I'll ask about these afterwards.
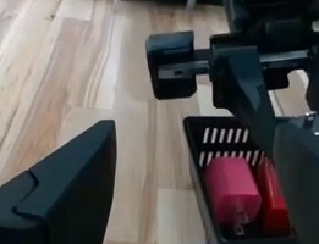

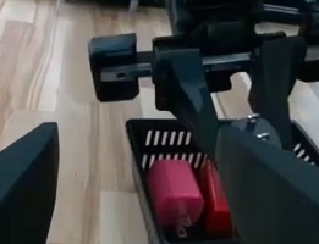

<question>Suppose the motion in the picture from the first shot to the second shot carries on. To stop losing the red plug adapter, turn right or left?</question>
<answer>left</answer>
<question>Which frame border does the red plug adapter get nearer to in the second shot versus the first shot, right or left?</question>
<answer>left</answer>
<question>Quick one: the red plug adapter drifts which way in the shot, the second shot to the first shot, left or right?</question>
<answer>right</answer>
